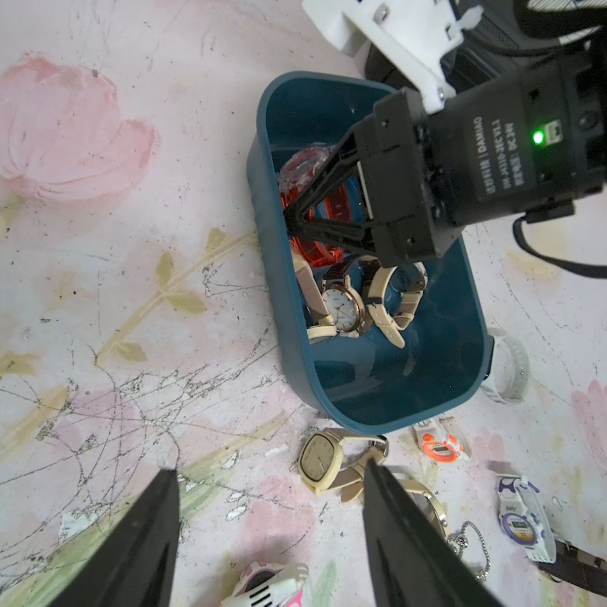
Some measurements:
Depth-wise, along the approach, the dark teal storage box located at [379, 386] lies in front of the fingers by 162 millimetres.
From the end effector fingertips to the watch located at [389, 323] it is 206 millimetres.
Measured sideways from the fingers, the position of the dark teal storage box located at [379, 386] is 90 millimetres to the right.
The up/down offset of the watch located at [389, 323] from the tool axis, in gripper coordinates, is 55 millimetres down.
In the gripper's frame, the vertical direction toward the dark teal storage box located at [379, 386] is down.
